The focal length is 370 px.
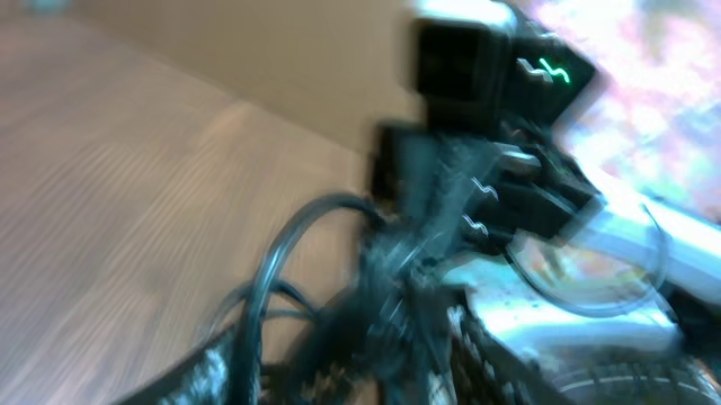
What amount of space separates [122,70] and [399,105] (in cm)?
56.0

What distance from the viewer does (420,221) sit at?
0.156 metres

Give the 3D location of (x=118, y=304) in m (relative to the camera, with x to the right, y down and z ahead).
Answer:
(-0.266, 0.111, 0.398)

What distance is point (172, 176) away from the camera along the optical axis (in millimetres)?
566

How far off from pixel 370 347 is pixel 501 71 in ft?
0.475

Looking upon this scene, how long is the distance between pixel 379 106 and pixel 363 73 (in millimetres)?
82

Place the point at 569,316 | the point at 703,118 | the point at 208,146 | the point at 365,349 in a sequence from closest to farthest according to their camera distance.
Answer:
the point at 365,349 < the point at 569,316 < the point at 208,146 < the point at 703,118

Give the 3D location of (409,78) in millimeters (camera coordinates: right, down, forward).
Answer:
(24, -63, 184)

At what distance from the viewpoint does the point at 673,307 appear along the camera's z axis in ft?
1.203

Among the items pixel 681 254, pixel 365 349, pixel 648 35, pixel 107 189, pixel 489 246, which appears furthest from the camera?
pixel 648 35

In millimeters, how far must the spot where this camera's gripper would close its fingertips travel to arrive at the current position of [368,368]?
95

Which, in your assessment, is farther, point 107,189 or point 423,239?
point 107,189

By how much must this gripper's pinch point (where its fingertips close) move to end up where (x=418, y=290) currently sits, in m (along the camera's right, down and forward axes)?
(0.025, 0.003, 0.060)

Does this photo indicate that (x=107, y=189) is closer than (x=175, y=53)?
Yes

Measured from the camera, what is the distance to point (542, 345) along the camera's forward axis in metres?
0.388

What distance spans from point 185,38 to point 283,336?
0.651 m

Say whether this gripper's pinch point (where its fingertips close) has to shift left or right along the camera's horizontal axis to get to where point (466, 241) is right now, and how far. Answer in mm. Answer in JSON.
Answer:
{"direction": "right", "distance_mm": 56}

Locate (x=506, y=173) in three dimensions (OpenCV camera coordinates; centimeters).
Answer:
(8.0, -1.6, 20.1)

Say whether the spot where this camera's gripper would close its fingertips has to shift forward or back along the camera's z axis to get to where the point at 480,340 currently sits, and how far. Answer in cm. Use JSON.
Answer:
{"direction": "back", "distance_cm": 1.7}

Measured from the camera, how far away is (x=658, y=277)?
1.162 ft

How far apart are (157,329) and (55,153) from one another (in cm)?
29.6

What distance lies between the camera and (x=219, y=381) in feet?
0.228

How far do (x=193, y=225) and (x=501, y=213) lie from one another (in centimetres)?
44.9

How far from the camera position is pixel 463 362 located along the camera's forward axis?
0.086 m

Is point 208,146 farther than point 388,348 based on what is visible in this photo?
Yes

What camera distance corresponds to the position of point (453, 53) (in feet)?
0.558

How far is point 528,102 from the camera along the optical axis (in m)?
0.241
